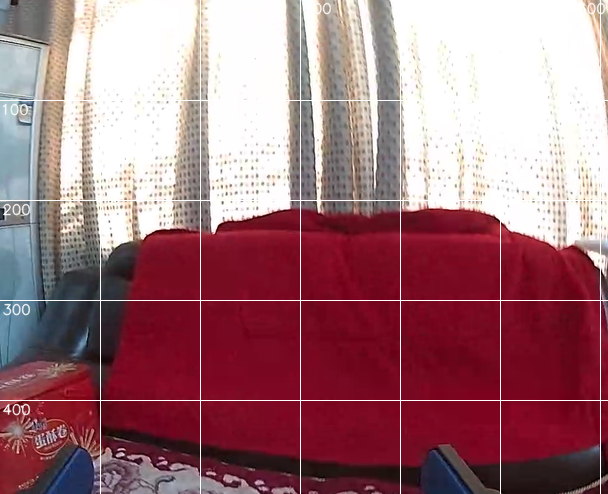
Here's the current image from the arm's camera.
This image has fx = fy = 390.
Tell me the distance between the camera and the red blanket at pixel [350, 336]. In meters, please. 0.790 meters.
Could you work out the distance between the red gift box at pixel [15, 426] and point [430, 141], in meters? My estimate is 1.192 meters.
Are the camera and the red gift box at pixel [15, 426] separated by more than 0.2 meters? Yep
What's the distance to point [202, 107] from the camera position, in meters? Roughly 1.141 meters from the viewpoint.
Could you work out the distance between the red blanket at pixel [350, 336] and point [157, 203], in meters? roughly 0.769 meters
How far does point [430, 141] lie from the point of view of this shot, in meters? I'd say 1.050 meters.
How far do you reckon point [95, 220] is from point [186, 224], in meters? It comes to 0.368 meters.
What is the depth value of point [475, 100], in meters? Roughly 1.018 meters from the viewpoint.
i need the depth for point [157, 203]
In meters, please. About 1.189 meters from the camera.
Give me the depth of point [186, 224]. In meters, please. 1.174 meters, roughly.
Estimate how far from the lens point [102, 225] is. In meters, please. It's about 1.224 meters away.
